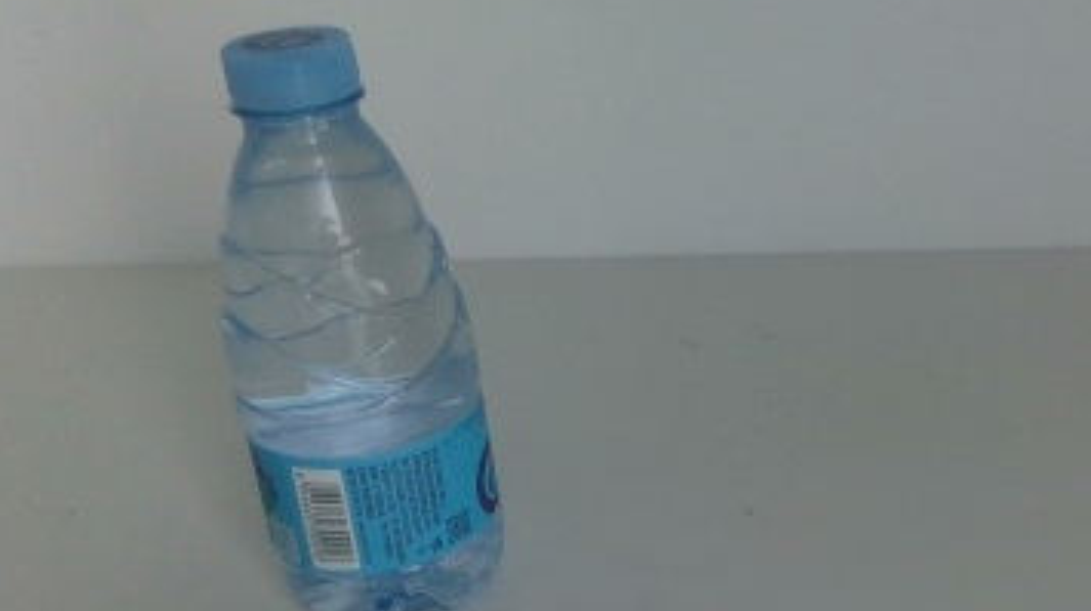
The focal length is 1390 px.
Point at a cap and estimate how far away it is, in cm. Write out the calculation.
Pixel: (287, 66)
Endpoints: (229, 82), (356, 57)
Span in pixels = √((356 - 229)² + (82 - 57)²) = 129 px
True span ≈ 3.1 cm
Distance = focal length · true span / span in pixels = 1390 · 3.1 / 129 = 33.4 cm
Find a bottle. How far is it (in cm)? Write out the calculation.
Pixel: (348, 342)
Endpoints: (229, 350), (461, 302)
Span in pixels = √((461 - 229)² + (350 - 302)²) = 237 px
True span ≈ 6.2 cm
Distance = focal length · true span / span in pixels = 1390 · 6.2 / 237 = 36.4 cm
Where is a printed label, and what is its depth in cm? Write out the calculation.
Pixel: (370, 514)
Endpoints: (267, 516), (495, 482)
Span in pixels = √((495 - 267)² + (516 - 482)²) = 231 px
True span ≈ 6.4 cm
Distance = focal length · true span / span in pixels = 1390 · 6.4 / 231 = 38.5 cm
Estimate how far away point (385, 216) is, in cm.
36.1
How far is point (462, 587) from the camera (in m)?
0.411
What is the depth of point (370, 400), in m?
0.370
